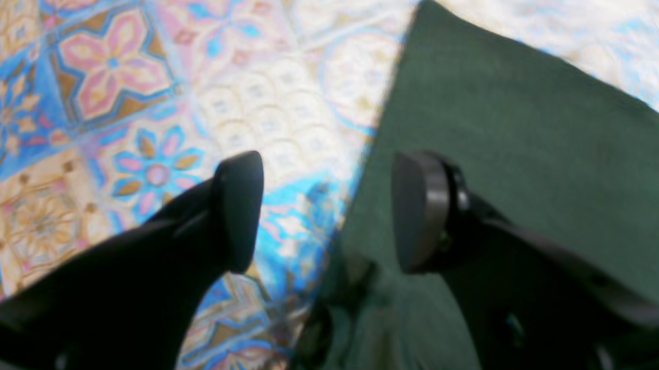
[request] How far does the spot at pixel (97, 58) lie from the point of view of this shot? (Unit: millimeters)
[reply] 234 millimeters
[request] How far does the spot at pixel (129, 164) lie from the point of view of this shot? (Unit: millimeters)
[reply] 226 millimeters
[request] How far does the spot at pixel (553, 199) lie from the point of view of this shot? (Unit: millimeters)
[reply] 217 millimeters
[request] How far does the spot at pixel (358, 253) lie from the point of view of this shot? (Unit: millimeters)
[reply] 226 millimeters
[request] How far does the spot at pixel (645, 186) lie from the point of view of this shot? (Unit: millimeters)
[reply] 218 millimeters
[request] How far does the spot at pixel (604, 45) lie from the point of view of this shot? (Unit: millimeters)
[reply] 253 millimeters
